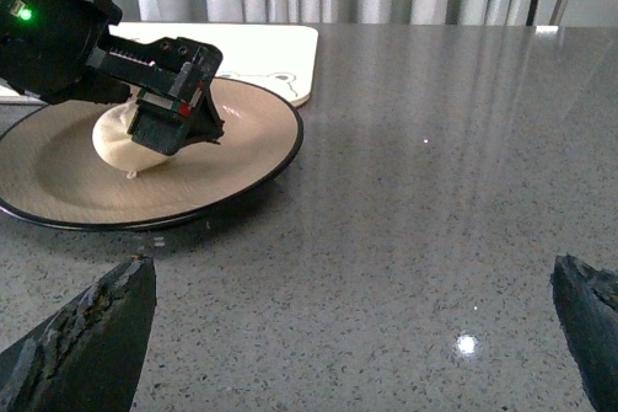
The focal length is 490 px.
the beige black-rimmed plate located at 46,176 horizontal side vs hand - left
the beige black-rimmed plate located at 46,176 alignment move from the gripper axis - 18.8 centimeters to the left, 11.1 centimeters down
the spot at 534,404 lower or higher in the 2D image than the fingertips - lower
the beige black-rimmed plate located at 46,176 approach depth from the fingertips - 21.1 centimeters
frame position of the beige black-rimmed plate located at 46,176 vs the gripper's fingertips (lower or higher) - higher
